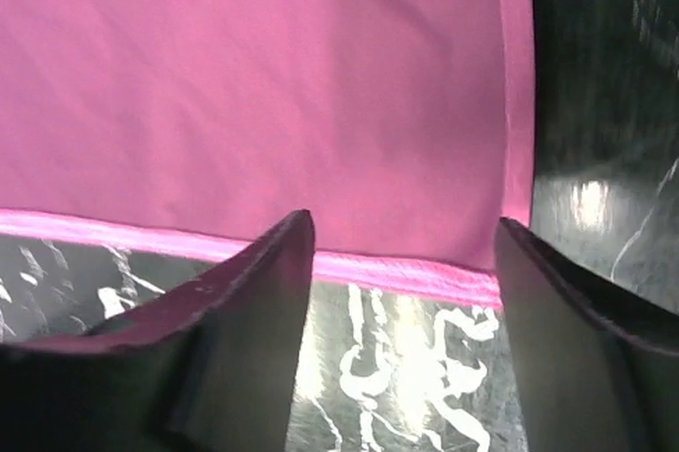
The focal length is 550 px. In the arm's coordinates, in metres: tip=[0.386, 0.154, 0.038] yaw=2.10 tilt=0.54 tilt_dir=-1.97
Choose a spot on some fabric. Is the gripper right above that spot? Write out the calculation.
Fabric: at (230, 24)
Spot straight below the gripper: (429, 183)
Gap right in the picture ~ -0.065 m
Gap up in the picture ~ 0.047 m
Picture right, in the arm's axes = (cos(yaw), sin(yaw)) = (cos(2.10), sin(2.10)) = (-0.505, 0.863)
Picture up, in the arm's axes = (-sin(yaw), cos(yaw)) = (-0.863, -0.505)
Move = gap right * picture right + gap up * picture up = -0.065 * (-0.505, 0.863) + 0.047 * (-0.863, -0.505) = (-0.008, -0.080) m
New position = tip + move = (0.386, 0.154) + (-0.008, -0.080) = (0.378, 0.074) m
Length of the move = sqrt((-0.008)**2 + (-0.080)**2) = 0.080 m
Lined up (within 0.02 m)? 0.080 >= 0.02, so no
